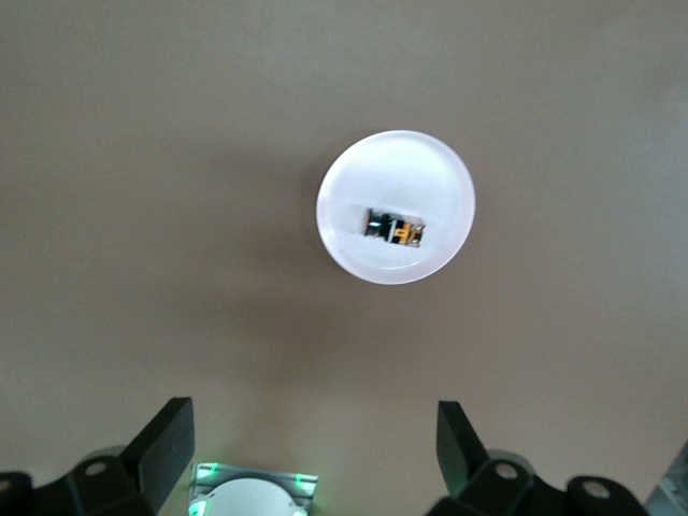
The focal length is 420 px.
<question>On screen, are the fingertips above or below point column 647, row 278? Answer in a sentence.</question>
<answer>The fingertips appear below point column 647, row 278 in the picture.</answer>
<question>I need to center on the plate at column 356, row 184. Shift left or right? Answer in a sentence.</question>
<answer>Relative to the gripper, the plate at column 356, row 184 is on the right.</answer>
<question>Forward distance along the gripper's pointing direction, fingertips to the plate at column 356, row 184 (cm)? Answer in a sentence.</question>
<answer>Only counting the approach direction, the plate at column 356, row 184 is forward of the fingertip plane by 33.5 centimetres.</answer>
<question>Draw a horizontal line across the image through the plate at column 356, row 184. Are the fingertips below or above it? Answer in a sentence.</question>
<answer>The fingertips appear below the plate at column 356, row 184 in the image.</answer>
